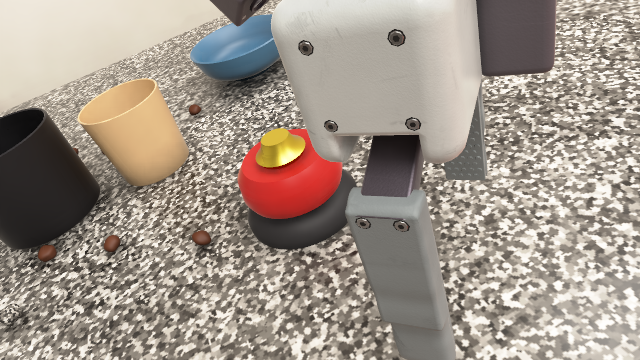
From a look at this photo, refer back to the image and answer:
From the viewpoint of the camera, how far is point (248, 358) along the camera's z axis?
325mm

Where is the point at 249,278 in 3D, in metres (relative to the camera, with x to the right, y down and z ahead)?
(-0.058, 0.080, 0.383)

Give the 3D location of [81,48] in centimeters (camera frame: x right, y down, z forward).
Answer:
(-51.6, -28.5, 101.5)

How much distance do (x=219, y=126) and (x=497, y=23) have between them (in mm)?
498

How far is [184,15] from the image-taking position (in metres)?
1.063

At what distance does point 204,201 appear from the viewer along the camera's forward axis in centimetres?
48.4

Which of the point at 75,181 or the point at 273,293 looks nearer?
the point at 273,293

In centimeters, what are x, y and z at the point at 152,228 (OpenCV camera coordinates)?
(-16.9, 4.9, 47.4)

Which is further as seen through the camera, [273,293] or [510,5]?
[273,293]

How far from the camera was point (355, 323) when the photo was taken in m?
0.322

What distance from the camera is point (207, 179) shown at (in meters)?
0.514

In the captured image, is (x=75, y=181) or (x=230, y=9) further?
(x=75, y=181)

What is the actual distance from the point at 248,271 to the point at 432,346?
0.761ft

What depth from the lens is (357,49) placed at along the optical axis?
11.5 cm

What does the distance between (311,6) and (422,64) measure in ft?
0.101

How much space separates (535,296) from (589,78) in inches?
10.44

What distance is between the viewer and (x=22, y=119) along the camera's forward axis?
1.762 ft

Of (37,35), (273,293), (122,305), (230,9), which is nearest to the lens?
(230,9)

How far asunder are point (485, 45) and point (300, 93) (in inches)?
2.38

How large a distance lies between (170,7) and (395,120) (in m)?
1.050

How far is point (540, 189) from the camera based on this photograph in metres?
0.366

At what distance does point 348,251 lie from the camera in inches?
14.74

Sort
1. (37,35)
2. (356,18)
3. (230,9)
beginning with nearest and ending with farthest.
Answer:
(356,18) < (230,9) < (37,35)
